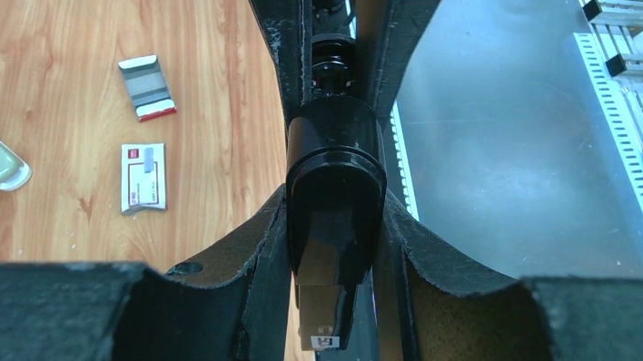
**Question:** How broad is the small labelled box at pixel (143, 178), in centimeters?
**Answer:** Probably around 3.9 cm.

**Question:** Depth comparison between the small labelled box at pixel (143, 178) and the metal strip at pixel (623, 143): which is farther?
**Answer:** The more distant is the metal strip.

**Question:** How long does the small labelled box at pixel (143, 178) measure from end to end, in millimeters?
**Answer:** I'd say 64 mm.

